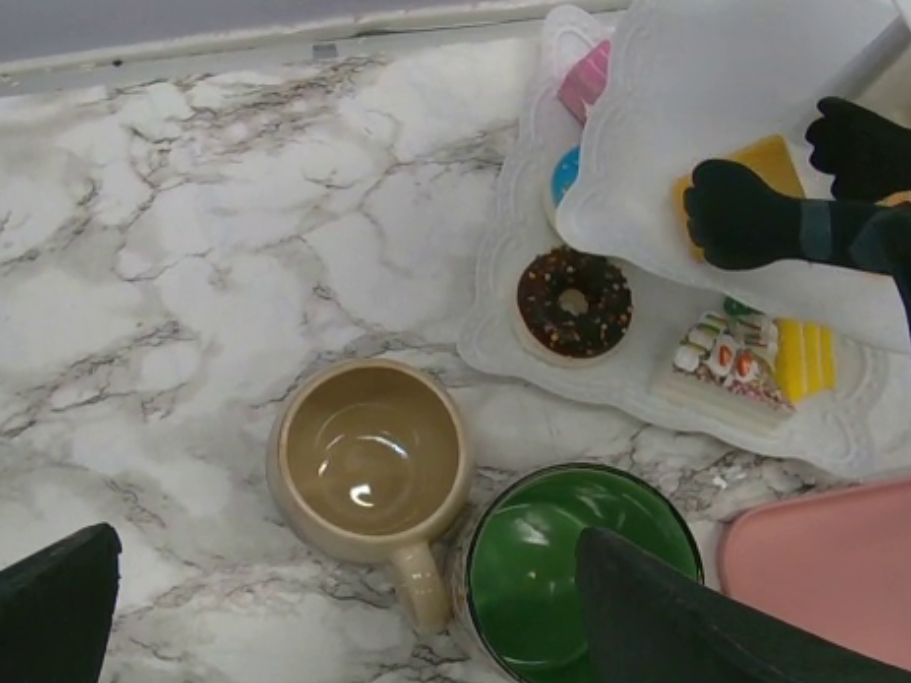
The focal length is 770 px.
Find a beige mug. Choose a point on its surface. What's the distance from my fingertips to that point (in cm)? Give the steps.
Where the fingertips would meet: at (345, 544), depth ≈ 14.9 cm
Beige mug: at (370, 461), depth ≈ 42.3 cm
Ahead = object depth − fingertip depth = 42.3 − 14.9 = 27.4 cm
Right of the fingertips ≈ 0.2 cm
Down from the fingertips ≈ -1.1 cm
Straight-line distance = √(ahead² + right² + down²) = √(27.4² + 0.2² + (-1.1)²) = 27.4 cm
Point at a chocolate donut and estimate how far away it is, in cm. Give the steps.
Location: (573, 294)
Edges: (519, 288), (630, 321)
Size in the image = √((630 − 519)² + (321 − 288)²) = 116 px
Actual size ≈ 6.5 cm
Distance from the camera = focal length × actual size / size in the image = 770 × 6.5 / 116 = 43.1 cm
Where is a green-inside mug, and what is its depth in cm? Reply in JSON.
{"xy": [512, 573], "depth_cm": 40.0}
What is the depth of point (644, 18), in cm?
33.6
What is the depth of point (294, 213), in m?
0.47
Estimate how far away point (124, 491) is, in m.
0.43
